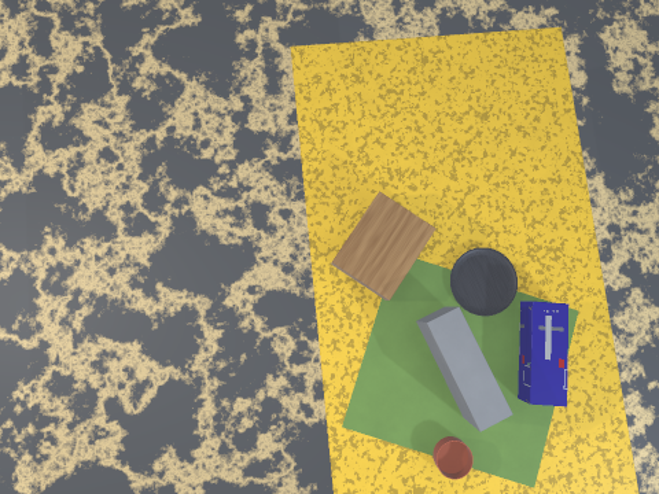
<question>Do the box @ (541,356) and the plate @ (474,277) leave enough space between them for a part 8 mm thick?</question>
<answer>Yes</answer>
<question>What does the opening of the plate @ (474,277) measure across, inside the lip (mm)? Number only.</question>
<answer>133</answer>
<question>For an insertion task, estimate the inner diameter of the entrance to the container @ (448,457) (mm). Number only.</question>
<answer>66</answer>
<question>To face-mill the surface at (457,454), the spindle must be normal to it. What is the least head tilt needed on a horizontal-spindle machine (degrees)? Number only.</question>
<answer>90</answer>
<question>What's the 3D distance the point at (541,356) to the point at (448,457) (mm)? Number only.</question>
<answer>262</answer>
